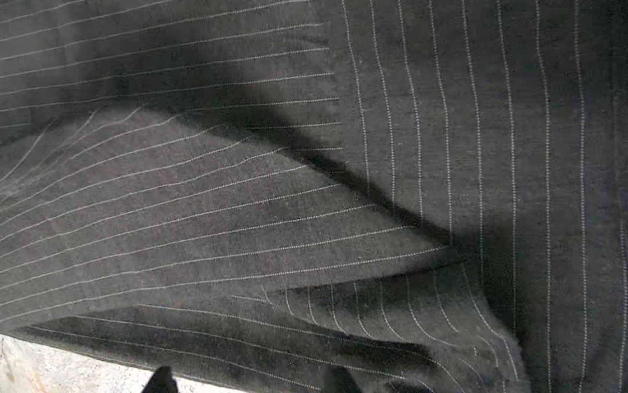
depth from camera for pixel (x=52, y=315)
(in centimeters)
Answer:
26.7
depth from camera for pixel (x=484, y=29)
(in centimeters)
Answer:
17.0
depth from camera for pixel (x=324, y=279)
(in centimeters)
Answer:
20.4
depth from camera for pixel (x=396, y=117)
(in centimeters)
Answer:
19.1
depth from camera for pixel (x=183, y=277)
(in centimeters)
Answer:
23.2
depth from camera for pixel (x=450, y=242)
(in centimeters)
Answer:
19.2
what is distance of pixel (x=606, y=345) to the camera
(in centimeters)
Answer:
17.9
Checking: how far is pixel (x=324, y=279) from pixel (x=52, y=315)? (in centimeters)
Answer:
21.0
